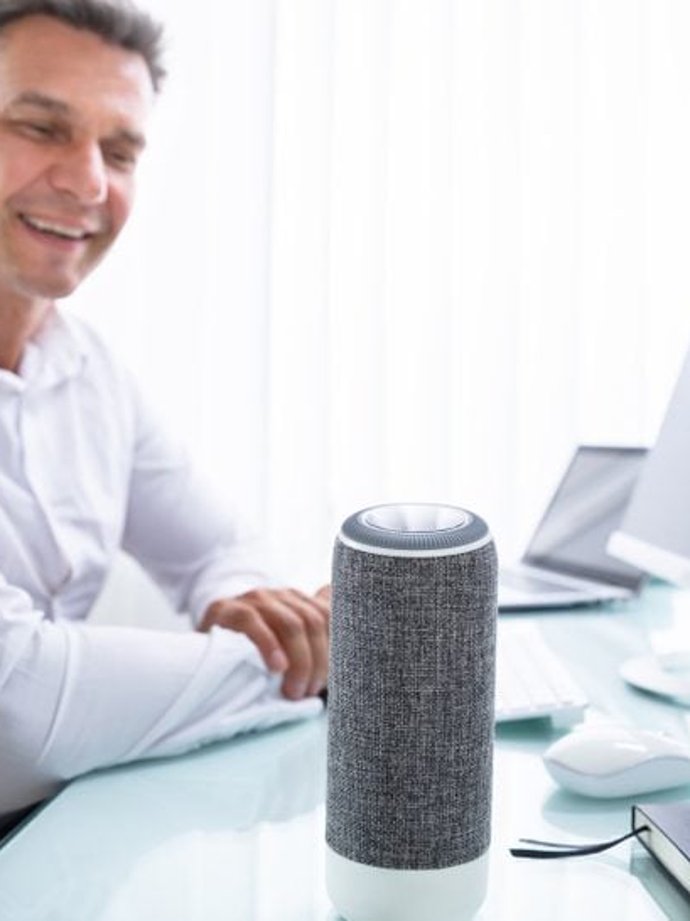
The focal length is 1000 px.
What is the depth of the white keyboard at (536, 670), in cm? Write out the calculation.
Edge pixels: (520, 623), (520, 722)
Real size ≈ 8.6 cm
Apparent size = 722 − 623 = 99 px
Distance = focal length × real size ÷ apparent size = 1000 × 8.6 ÷ 99 = 86.9 cm
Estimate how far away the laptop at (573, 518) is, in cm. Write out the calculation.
Edge pixels: (580, 446), (580, 607)
Real size ≈ 25.4 cm
Apparent size = 607 − 446 = 161 px
Distance = focal length × real size ÷ apparent size = 1000 × 25.4 ÷ 161 = 157.8 cm
